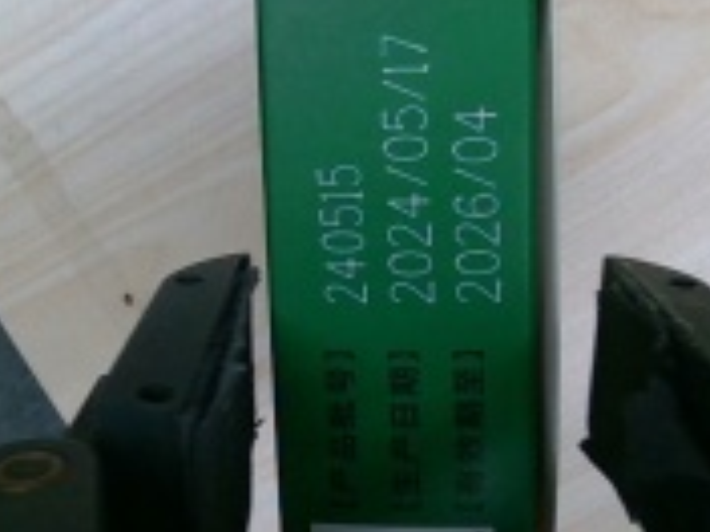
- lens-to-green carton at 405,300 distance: 8.9 centimeters.
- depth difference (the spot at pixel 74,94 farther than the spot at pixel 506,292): 15.7 centimeters.
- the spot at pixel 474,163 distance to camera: 8.0 centimeters.
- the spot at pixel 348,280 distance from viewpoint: 8.9 centimeters.
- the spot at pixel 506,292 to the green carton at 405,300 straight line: 1.7 centimeters.
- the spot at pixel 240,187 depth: 23.1 centimeters.
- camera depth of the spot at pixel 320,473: 9.1 centimeters.
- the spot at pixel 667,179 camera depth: 22.4 centimeters.
